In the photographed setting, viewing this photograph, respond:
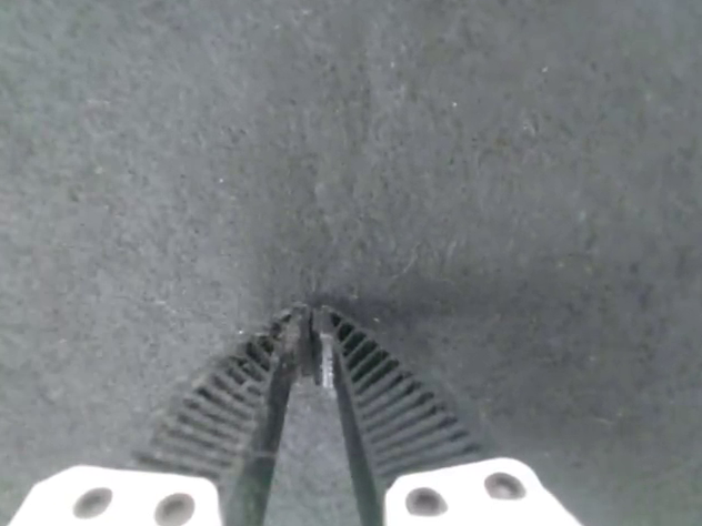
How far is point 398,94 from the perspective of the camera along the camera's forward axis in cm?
11.2

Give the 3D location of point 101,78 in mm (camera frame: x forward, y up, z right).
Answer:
(114, 42, -57)

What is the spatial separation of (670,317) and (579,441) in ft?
0.12

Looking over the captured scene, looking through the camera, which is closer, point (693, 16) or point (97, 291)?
point (693, 16)

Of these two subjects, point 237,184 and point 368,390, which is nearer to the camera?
point 368,390

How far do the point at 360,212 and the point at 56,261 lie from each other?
7.7cm

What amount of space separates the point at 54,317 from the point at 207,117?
0.214 feet

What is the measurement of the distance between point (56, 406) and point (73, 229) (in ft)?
0.16

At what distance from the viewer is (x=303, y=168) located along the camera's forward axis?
4.60 inches

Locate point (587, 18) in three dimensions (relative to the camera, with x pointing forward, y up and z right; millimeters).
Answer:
(106, 52, 50)

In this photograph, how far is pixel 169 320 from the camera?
0.418 feet

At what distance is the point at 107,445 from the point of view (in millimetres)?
137

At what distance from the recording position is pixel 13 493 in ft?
0.47

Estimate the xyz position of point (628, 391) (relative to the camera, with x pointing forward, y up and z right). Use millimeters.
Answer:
(125, -31, 67)

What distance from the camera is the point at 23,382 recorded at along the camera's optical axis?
13.3cm

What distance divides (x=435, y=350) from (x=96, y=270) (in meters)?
0.09

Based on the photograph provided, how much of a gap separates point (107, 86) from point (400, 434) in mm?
99

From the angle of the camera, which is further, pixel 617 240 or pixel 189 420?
pixel 617 240

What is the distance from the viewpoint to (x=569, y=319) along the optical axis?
0.399 feet

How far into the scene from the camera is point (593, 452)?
129mm

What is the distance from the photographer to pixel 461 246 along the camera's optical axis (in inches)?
4.70
